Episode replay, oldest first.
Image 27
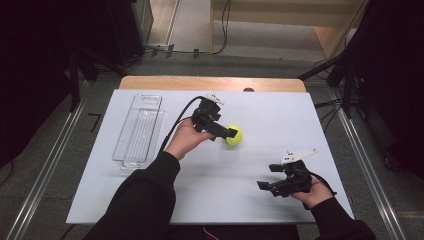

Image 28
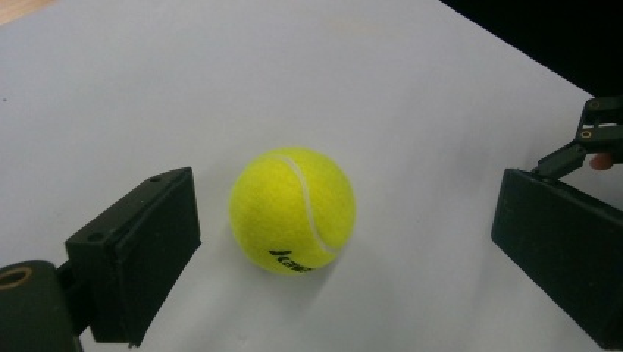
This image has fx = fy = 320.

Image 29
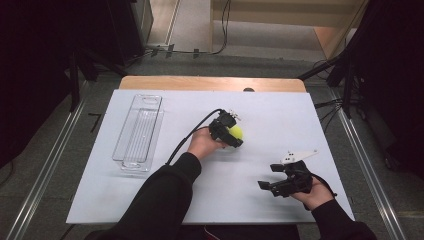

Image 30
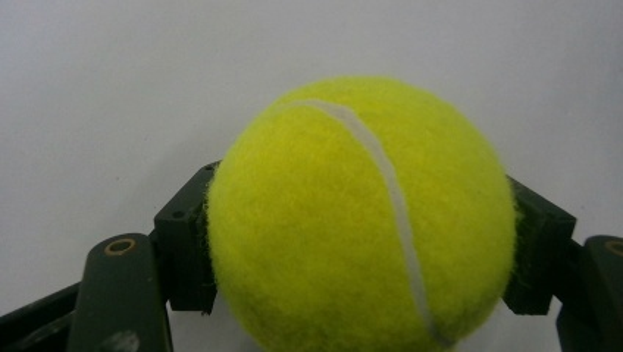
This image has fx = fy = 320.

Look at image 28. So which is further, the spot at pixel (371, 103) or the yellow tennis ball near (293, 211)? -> The spot at pixel (371, 103)
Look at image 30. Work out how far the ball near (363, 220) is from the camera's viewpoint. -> 1.6 inches
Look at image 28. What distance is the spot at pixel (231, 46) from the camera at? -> 10.1 inches
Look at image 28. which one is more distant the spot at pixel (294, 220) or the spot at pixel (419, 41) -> The spot at pixel (419, 41)
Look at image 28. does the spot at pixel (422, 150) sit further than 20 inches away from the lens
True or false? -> False
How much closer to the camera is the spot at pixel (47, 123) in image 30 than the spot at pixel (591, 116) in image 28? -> 3.8 inches
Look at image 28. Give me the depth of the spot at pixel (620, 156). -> 7.8 inches
